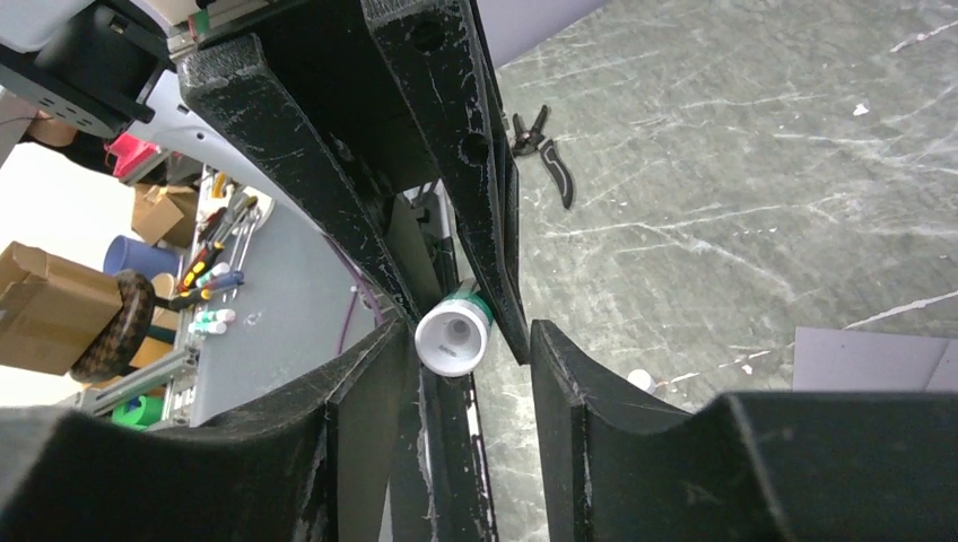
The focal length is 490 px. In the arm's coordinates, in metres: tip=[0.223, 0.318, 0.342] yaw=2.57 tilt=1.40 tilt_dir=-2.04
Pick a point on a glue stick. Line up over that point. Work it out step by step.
Glue stick: pixel (453, 330)
Going straight down, the gripper lands at: (468, 330)
Gap right in the picture ≈ 0.003 m
Gap up in the picture ≈ -0.004 m
Picture right, in the arm's axes = (cos(yaw), sin(yaw)) = (cos(2.57), sin(2.57)) = (-0.841, 0.541)
Picture up, in the arm's axes = (-sin(yaw), cos(yaw)) = (-0.541, -0.841)
Move = gap right × picture right + gap up × picture up = 0.003 × (-0.841, 0.541) + (-0.004) × (-0.541, -0.841) = (0.000, 0.005) m
New position = tip + move = (0.223, 0.318) + (0.000, 0.005) = (0.223, 0.323) m
Distance to move = √(0.000² + 0.005²) = 0.005 m
Lined up already (within 0.02 m)? 0.005 < 0.02, so yes
